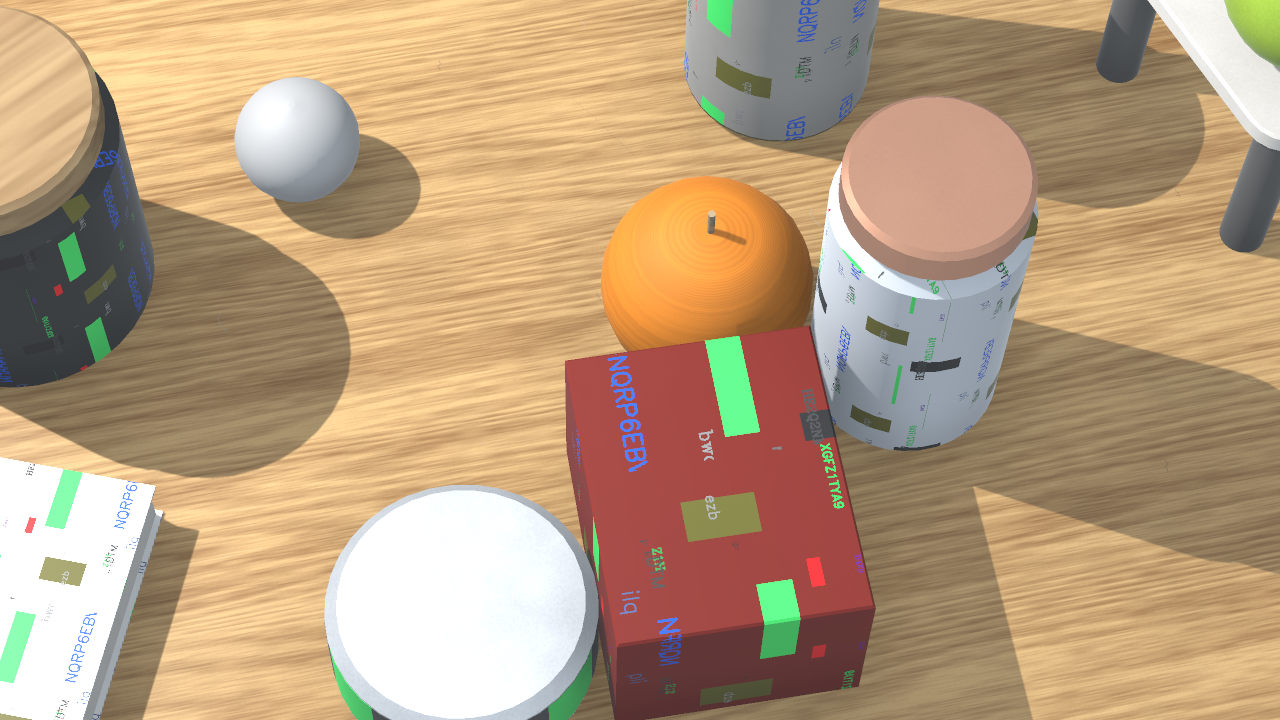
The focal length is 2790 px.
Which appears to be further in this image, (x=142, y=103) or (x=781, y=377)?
(x=142, y=103)

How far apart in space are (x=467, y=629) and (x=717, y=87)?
22.4 centimetres

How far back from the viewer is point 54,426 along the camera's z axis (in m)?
0.927

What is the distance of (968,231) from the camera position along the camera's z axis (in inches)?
32.40

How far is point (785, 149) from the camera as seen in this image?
38.80 inches

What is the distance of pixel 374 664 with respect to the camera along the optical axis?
850 millimetres

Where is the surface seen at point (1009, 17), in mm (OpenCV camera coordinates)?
(134, -125, 1015)

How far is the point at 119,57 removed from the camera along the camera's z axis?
100.0 centimetres

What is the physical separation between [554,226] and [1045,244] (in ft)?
0.560

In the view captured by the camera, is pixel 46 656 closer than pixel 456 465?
Yes

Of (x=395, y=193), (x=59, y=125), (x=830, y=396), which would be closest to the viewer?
(x=59, y=125)

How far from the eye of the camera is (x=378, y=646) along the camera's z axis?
0.853m

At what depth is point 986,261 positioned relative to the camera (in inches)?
32.53

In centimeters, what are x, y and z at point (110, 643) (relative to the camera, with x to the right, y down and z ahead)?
(-16.8, 9.0, 88.2)

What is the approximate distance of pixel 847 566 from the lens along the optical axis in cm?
83.8

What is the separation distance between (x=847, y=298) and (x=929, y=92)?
0.540 ft

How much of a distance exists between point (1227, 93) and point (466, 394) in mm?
271
